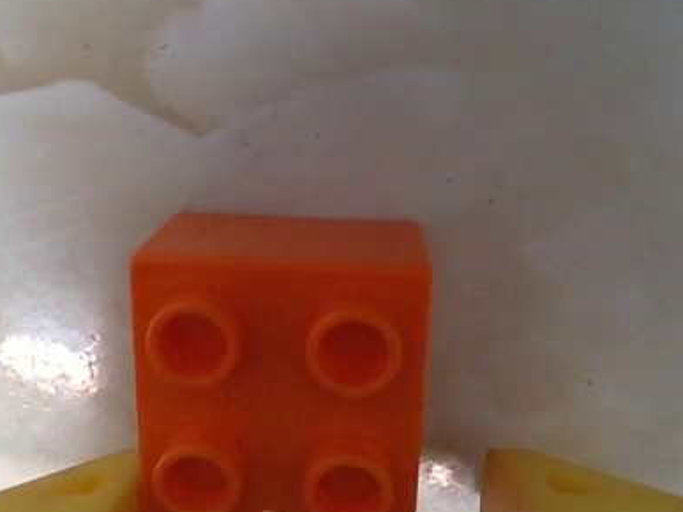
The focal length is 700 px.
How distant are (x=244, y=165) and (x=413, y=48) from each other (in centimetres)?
2.5

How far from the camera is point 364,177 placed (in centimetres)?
8.7

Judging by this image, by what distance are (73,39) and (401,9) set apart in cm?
4.0

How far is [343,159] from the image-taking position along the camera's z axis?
3.40 inches

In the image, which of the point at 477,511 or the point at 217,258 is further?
the point at 477,511

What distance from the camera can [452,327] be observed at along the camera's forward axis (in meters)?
0.093

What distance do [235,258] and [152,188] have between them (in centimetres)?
2.2

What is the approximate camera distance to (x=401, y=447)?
0.078m

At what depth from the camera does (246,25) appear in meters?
0.082

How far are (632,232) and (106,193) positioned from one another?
0.067 metres

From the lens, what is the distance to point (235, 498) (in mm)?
77

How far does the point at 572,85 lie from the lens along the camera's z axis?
8.3 centimetres

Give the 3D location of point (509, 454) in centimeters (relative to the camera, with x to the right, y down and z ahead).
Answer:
(2.1, 2.5, 8.9)

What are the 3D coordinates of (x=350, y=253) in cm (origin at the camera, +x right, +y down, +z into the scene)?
(0.1, 0.0, 7.6)

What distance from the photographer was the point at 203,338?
0.074 m

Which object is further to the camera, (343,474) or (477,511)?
(477,511)
